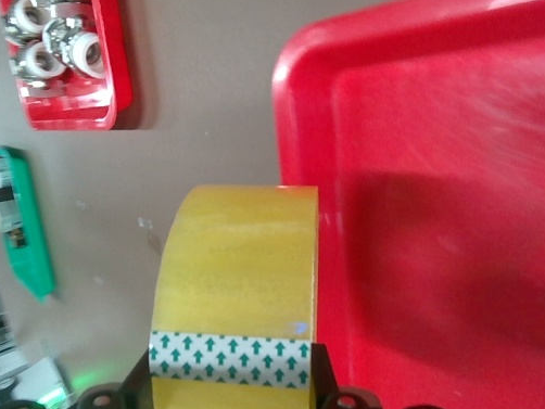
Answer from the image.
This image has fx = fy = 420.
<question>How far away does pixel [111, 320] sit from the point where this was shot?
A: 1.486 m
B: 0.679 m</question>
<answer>B: 0.679 m</answer>
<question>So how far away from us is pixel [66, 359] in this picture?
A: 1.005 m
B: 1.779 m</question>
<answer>A: 1.005 m</answer>
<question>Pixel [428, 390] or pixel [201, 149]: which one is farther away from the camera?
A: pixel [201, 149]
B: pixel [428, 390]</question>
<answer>A: pixel [201, 149]</answer>
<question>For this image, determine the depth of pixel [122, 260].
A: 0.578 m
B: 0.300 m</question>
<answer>A: 0.578 m</answer>
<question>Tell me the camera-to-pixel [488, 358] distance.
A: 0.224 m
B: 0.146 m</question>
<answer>A: 0.224 m</answer>
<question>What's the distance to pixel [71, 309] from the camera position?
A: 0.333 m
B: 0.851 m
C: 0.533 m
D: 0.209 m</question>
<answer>B: 0.851 m</answer>
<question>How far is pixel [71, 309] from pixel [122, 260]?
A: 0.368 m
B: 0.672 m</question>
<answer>A: 0.368 m</answer>
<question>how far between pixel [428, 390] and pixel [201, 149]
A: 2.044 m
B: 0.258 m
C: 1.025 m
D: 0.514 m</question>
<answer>B: 0.258 m</answer>
